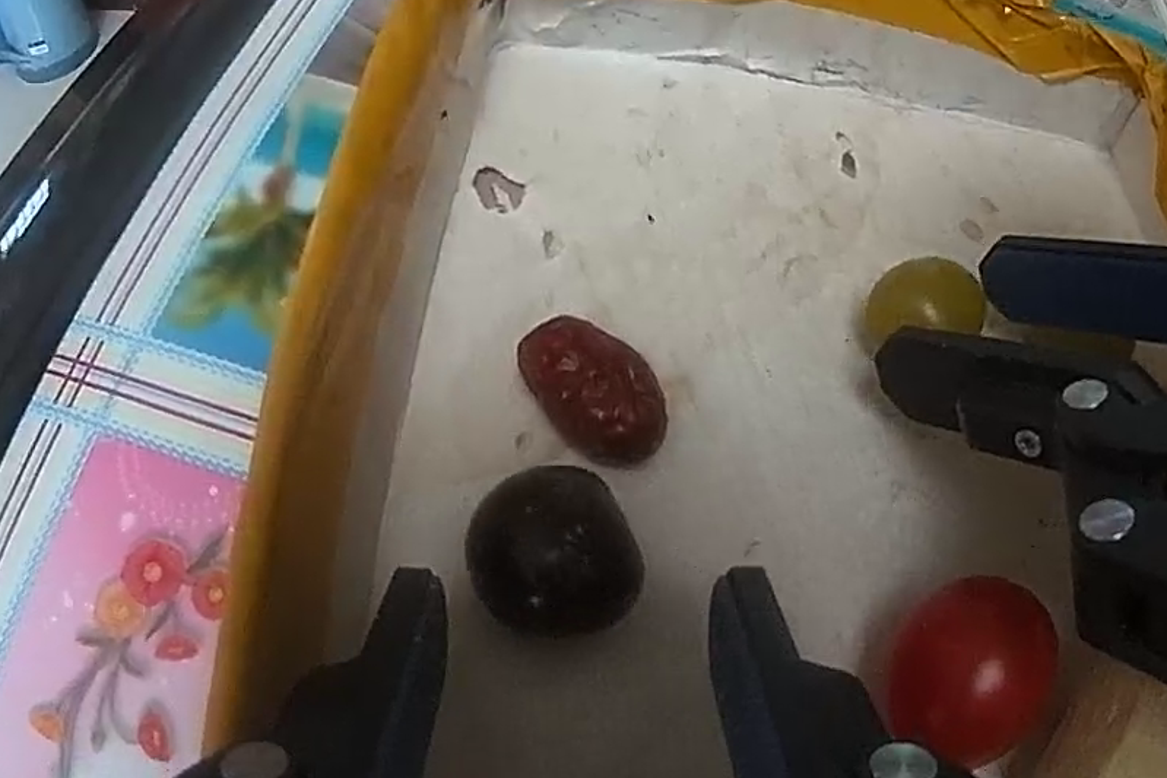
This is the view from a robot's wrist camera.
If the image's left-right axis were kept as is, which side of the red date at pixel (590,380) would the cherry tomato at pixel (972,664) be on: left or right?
Right
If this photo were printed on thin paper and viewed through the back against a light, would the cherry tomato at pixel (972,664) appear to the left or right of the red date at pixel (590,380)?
Left
